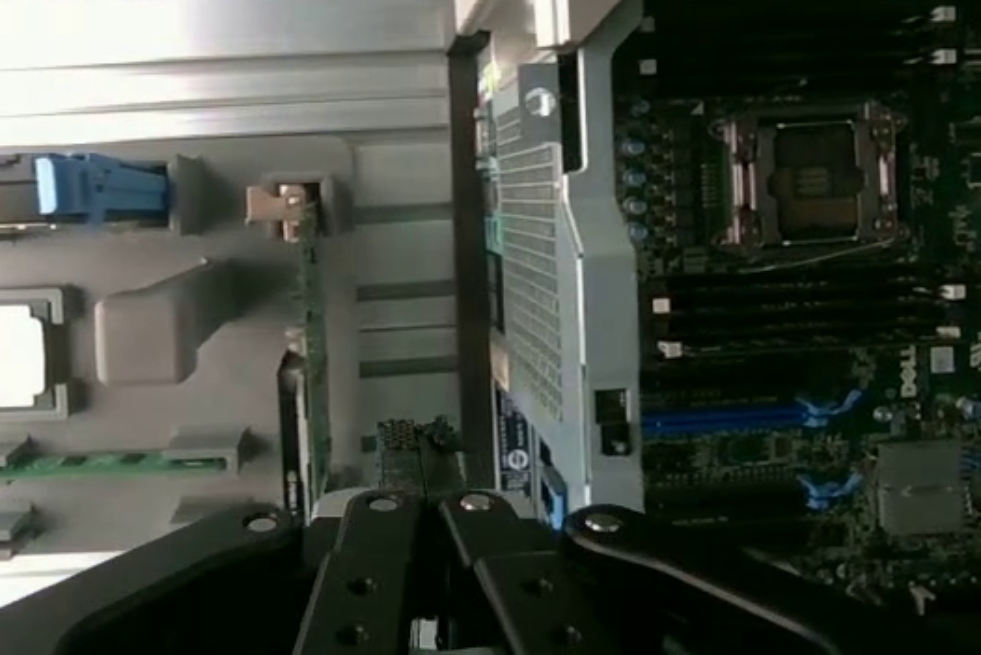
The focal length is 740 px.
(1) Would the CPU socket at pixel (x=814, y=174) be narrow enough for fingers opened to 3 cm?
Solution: No.
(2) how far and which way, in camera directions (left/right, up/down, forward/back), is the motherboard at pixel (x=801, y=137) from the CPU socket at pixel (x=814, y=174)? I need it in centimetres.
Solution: 0.7 to the left, 1.9 up, 0.1 back
